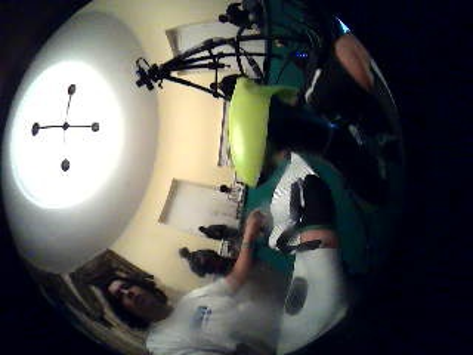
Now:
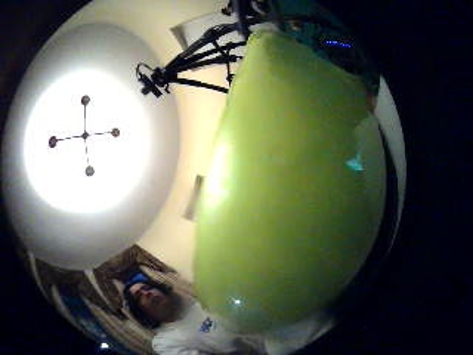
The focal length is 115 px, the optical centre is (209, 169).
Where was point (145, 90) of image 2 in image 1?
[140, 82]
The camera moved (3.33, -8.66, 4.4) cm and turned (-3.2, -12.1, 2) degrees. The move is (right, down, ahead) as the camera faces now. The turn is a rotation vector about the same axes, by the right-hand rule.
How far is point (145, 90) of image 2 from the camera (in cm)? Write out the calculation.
Same point in image 1: (140, 82)
Lens distortion: too large to triangulate
Depth ≈ 42.7 cm
